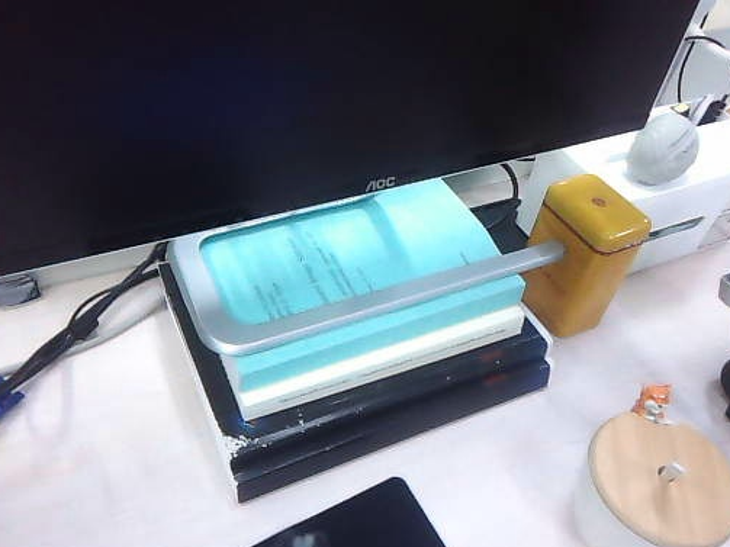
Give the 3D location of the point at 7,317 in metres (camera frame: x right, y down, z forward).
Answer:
(-0.325, 0.040, 0.603)

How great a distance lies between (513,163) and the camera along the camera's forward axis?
78.1cm

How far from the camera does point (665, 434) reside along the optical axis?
0.481 meters

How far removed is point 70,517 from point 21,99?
308mm

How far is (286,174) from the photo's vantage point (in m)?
0.437

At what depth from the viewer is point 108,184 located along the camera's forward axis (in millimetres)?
382

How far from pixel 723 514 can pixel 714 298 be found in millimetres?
330

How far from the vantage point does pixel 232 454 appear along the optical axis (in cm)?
47.9

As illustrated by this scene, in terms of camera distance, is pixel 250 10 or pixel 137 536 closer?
pixel 250 10

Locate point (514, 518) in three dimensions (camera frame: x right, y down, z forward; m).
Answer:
(0.116, 0.190, 0.510)

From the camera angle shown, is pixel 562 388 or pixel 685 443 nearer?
pixel 685 443

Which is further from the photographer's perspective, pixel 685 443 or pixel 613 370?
pixel 613 370

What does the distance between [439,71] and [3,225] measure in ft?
0.916

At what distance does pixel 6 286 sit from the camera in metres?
0.607

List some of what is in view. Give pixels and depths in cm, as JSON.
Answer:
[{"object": "white box", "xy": [704, 184], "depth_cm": 65.7}]

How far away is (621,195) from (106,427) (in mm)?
501

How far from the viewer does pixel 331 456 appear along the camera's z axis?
0.515 meters

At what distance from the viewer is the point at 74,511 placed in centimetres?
48.4
